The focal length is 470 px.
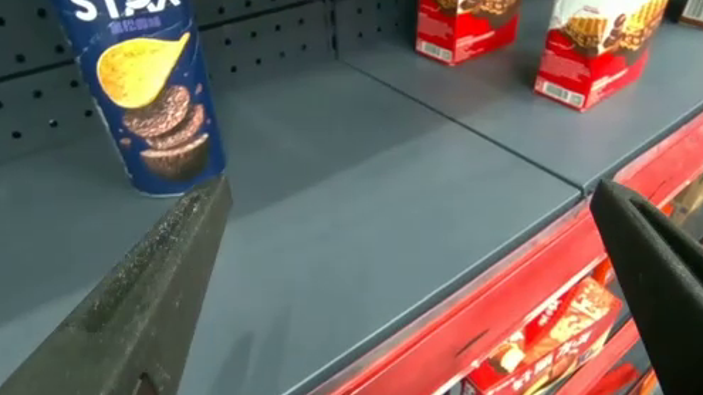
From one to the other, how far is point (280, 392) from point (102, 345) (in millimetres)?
125

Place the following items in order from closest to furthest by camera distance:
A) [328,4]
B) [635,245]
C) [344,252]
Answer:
[635,245] → [344,252] → [328,4]

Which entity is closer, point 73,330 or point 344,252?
point 73,330

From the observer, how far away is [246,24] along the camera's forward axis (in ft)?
1.31

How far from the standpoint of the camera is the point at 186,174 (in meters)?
0.30

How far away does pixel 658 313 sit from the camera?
0.09 m

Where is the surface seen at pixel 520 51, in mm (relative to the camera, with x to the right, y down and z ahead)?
(165, -142, 458)

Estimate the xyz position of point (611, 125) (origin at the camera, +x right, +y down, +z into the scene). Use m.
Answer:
(0.201, -0.055, 0.357)

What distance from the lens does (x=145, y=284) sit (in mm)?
88

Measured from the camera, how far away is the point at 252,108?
0.36 metres

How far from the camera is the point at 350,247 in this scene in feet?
0.80

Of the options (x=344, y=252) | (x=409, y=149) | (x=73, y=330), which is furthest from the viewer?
(x=409, y=149)

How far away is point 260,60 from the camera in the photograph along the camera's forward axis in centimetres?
41.9

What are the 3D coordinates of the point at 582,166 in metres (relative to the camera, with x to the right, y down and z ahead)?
(0.159, -0.021, 0.316)

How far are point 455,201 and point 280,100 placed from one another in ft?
0.54

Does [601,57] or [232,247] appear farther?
[601,57]

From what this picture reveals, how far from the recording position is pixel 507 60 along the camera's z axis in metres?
0.45

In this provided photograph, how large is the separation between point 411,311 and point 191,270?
0.14 metres

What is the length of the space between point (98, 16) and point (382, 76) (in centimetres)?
22.8

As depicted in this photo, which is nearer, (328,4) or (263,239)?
(263,239)

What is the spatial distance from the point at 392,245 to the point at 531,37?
345mm

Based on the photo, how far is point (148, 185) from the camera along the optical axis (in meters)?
0.30

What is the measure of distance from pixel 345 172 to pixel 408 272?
0.276 ft
